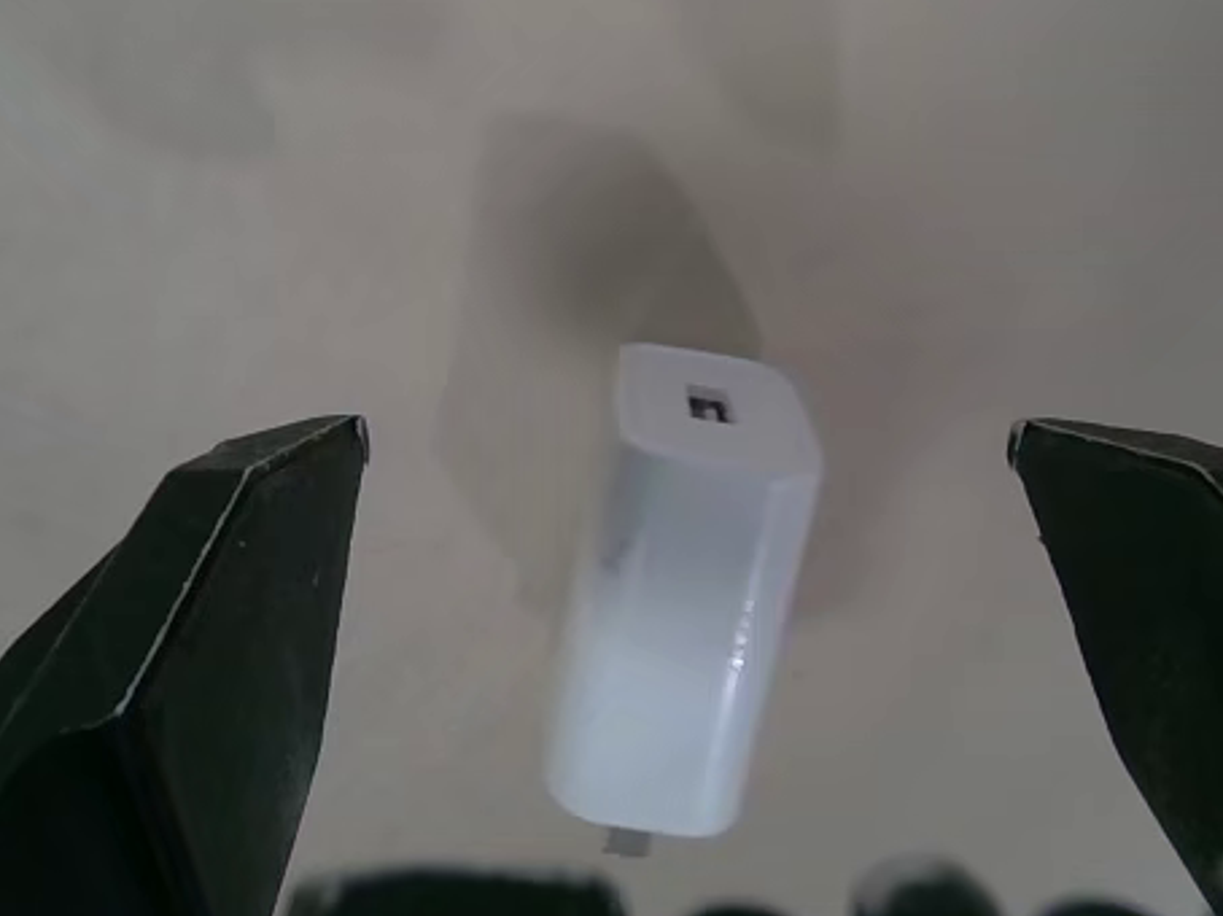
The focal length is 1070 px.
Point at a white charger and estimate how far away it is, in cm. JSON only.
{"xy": [688, 585], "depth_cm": 11.7}
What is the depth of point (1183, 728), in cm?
7.9
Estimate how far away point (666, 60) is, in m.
0.134
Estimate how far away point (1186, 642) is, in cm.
7.8
